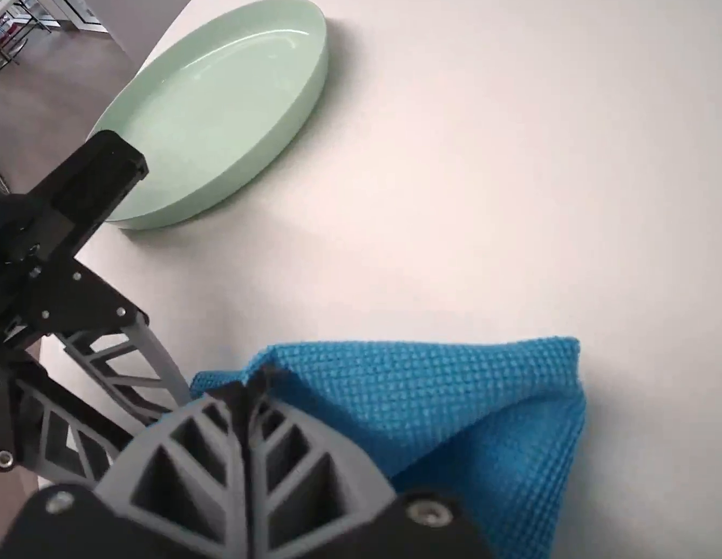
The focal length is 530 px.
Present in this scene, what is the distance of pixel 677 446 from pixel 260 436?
0.340 feet

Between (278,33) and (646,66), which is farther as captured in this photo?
(278,33)

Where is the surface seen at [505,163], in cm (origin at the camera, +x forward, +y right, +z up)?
(20.3, 5.5, 4.3)

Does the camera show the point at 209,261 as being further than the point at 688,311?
Yes

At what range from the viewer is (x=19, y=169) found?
2.454 meters

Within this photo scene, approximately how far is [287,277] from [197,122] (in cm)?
15.9

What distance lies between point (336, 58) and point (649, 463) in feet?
0.810

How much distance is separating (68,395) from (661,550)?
0.562ft

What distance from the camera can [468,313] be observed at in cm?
17.6

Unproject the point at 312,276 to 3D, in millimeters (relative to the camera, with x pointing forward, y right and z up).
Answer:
(210, -18, 1)

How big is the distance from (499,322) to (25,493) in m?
1.487

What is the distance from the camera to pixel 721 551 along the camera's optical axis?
117 millimetres

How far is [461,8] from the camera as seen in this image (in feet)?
0.881

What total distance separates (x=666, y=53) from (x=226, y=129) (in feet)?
0.712

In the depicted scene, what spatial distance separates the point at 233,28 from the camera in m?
0.348

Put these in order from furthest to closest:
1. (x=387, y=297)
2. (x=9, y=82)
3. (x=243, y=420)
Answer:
(x=9, y=82), (x=387, y=297), (x=243, y=420)

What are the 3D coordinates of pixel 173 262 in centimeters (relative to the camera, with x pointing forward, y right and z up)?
(25.0, -9.1, 0.8)

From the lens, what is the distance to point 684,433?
0.441ft

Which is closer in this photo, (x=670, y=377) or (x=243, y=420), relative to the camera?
(x=243, y=420)

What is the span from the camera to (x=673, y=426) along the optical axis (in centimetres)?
13.6

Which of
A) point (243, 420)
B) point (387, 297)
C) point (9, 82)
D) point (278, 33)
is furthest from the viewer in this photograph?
point (9, 82)

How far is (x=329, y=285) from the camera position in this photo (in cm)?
20.4

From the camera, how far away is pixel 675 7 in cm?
21.0
